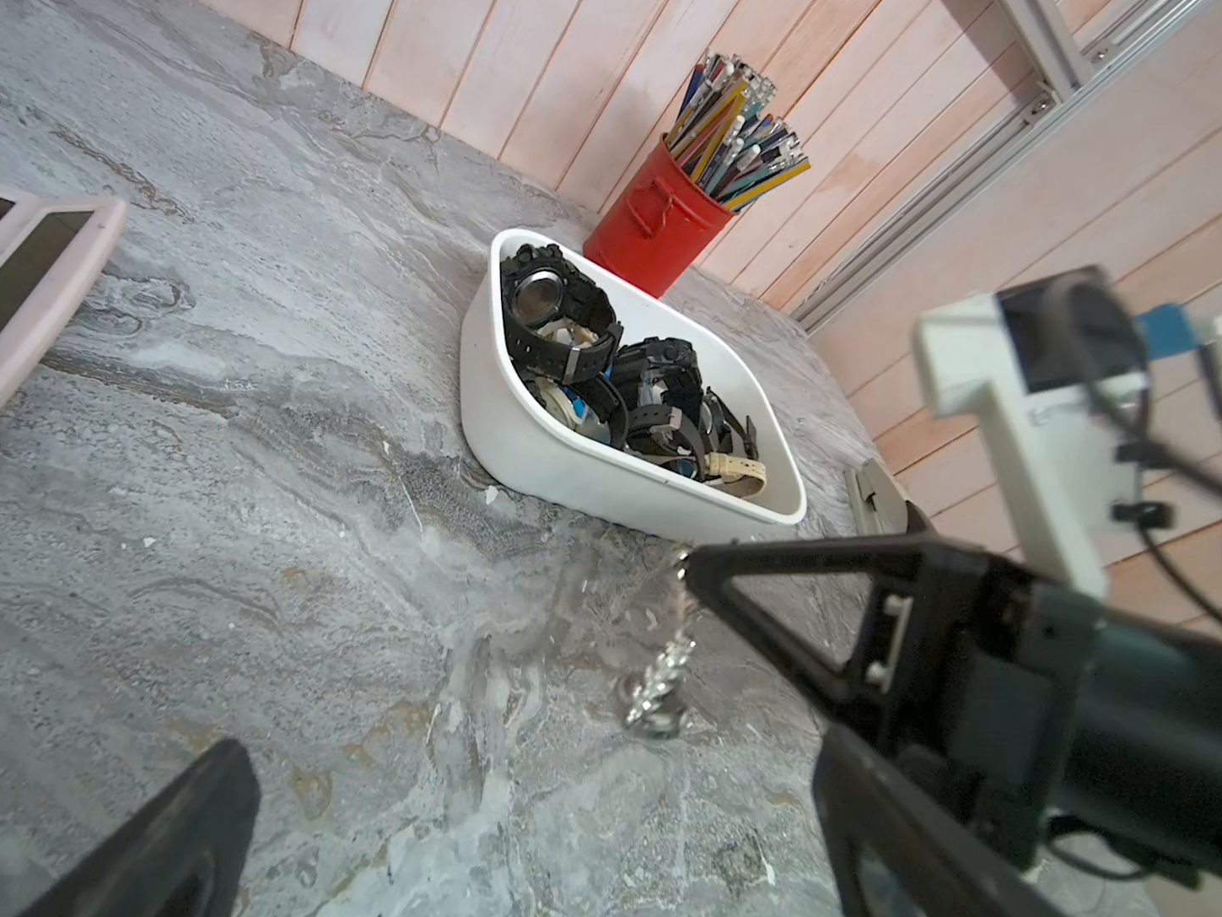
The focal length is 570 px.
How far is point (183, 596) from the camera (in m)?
0.203
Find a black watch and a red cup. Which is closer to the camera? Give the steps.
Black watch: at (545, 289), depth ≈ 33.6 cm
Red cup: at (663, 223), depth ≈ 47.7 cm
Comparison: 33.6 < 47.7
Closer to the camera: black watch
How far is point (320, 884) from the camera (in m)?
0.181
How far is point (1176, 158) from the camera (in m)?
0.596
